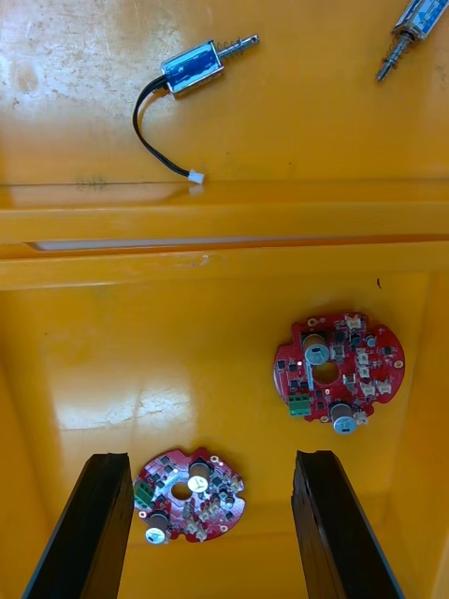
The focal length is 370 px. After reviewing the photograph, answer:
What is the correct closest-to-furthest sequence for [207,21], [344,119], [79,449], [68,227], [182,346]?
[68,227] → [207,21] → [344,119] → [182,346] → [79,449]

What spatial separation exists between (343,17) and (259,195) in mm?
108

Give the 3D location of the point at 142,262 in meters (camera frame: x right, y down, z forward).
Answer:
(-0.034, -0.013, 0.170)

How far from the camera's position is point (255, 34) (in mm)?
195

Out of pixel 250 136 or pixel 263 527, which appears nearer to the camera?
pixel 250 136

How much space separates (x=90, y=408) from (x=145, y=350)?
68 millimetres

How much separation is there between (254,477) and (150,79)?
0.303 metres

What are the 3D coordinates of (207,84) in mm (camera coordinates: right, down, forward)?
(-5, -114, 202)

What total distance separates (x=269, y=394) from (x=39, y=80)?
24.9cm

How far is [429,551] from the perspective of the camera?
269 mm

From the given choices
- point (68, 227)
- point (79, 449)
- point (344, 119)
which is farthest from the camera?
point (79, 449)

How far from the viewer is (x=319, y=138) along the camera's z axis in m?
0.215

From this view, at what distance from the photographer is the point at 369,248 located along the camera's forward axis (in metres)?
0.172

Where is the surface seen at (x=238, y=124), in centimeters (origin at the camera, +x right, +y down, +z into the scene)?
(1.3, -9.5, 21.0)

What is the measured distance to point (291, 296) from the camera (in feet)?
0.820

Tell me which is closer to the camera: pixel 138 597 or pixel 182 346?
pixel 182 346

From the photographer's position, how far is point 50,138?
0.682ft

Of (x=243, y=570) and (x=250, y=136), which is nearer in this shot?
(x=250, y=136)

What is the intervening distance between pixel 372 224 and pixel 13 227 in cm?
16.1

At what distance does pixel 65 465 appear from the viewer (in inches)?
11.70

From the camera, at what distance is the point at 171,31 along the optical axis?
0.630 feet

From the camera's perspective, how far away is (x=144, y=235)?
165mm

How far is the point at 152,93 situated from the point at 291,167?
0.293 feet
